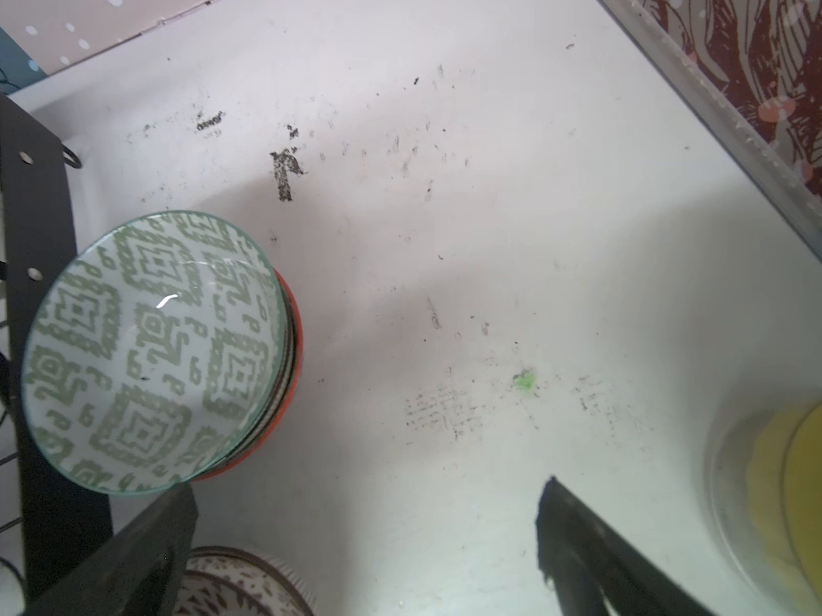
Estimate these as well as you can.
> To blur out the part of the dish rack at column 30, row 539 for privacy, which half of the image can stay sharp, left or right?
right
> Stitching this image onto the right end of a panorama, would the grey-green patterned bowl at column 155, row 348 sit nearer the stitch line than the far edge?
yes
